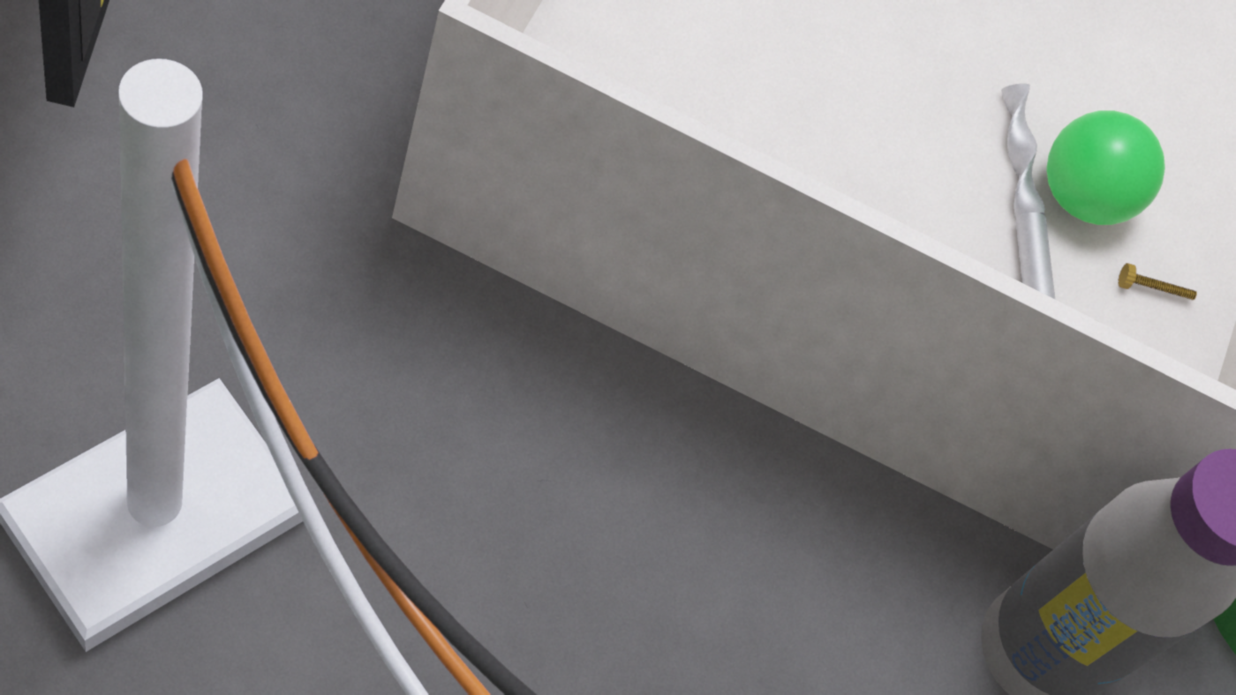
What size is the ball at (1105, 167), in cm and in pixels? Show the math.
Actual size ≈ 4.2 cm
Endpoints: (1046, 167), (1164, 167)
Size in the image = 1164 - 1046 = 118 px
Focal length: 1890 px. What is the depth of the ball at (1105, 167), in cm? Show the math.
Distance from the camera = focal length × actual size / size in the image = 1890 × 4.2 / 118 = 67.3 cm
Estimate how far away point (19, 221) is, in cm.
62.6
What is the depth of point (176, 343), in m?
0.470
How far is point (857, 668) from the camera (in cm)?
62.0
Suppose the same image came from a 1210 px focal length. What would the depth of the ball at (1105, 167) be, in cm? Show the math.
Distance from the camera = focal length × actual size / size in the image = 1210 × 4.2 / 118 = 43.1 cm
